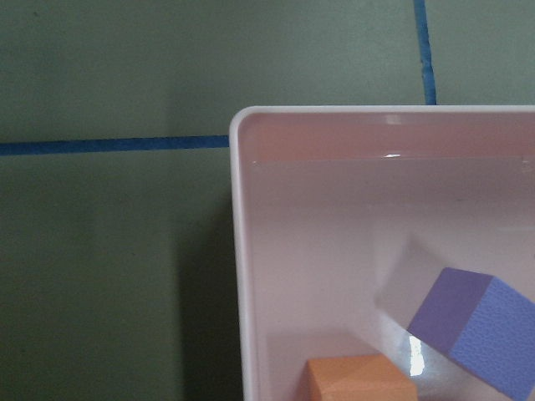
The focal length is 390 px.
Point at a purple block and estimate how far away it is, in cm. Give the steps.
Location: (472, 317)
Edge pixels: (463, 367), (513, 289)
Apparent size = sqrt((513 - 463)^2 + (367 - 289)^2) = 93 px
Physical size ≈ 6.1 cm
Depth = focal length * physical size / apparent size = 390 * 6.1 / 93 = 25.6 cm
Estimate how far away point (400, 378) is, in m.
0.260
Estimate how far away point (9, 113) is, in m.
0.307
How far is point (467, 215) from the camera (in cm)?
32.1
